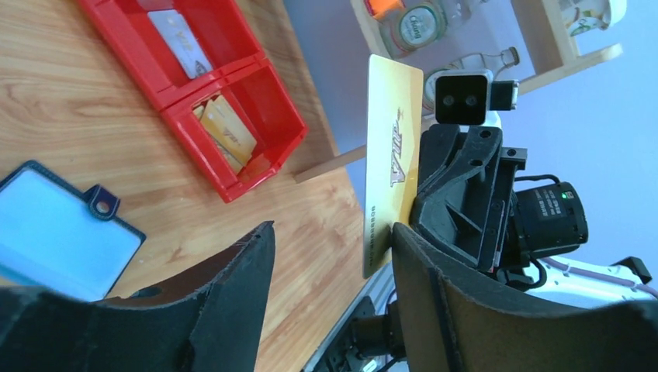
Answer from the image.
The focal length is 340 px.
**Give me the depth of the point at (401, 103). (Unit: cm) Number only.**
13.7

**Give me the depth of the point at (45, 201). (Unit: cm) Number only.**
23.7

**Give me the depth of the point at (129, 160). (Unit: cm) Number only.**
32.4

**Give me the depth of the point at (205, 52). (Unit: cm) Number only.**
46.7

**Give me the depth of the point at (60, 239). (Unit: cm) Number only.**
24.0

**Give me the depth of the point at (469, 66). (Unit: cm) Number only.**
52.6

